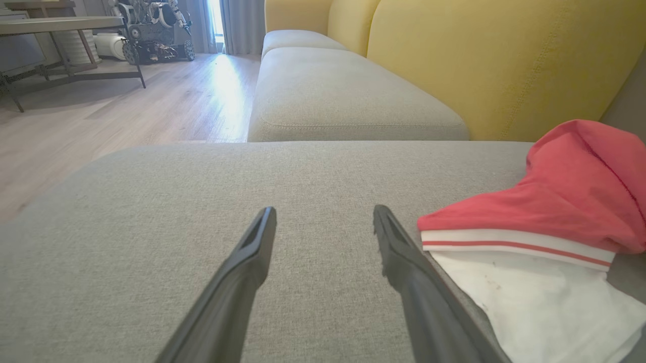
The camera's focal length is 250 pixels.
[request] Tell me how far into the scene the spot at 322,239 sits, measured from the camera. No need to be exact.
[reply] About 217 mm
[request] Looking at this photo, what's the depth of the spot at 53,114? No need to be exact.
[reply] About 1367 mm
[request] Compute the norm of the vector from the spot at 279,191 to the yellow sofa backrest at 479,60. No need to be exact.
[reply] About 694 mm
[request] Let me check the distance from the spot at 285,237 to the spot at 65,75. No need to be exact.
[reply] About 3016 mm
